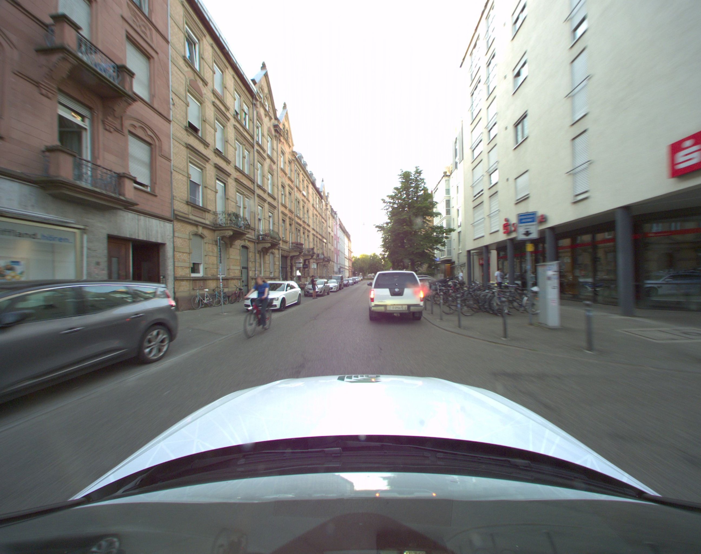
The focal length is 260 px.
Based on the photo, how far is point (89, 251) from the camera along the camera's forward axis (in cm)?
834

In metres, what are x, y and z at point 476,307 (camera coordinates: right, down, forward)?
(4.33, 1.13, 9.37)

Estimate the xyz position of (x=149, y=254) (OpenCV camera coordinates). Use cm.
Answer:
(-899, -92, 1144)

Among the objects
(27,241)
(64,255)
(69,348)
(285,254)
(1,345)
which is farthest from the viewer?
(285,254)

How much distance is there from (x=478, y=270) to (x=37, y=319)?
29.0m

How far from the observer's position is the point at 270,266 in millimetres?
23759

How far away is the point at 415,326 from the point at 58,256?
11191 mm

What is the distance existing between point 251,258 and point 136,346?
15.4 meters

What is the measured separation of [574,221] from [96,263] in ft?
56.4

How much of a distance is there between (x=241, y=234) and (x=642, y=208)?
59.7 ft

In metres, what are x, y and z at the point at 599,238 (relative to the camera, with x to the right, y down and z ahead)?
(9.77, -1.47, 10.49)

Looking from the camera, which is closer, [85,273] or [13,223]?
[13,223]

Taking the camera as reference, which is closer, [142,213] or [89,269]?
[89,269]

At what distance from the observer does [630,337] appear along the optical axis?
5.60 meters

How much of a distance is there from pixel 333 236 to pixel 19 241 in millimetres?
55758

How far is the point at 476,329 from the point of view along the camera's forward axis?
7134 millimetres

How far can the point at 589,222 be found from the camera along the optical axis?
35.0ft

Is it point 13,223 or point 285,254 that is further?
point 285,254

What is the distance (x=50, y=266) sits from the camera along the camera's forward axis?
7.94 meters

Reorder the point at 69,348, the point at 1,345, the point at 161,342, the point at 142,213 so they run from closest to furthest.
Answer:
the point at 1,345 < the point at 69,348 < the point at 161,342 < the point at 142,213

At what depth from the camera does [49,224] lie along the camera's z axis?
7.23 meters

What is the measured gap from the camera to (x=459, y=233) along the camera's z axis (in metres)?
30.8

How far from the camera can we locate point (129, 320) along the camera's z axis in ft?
15.2
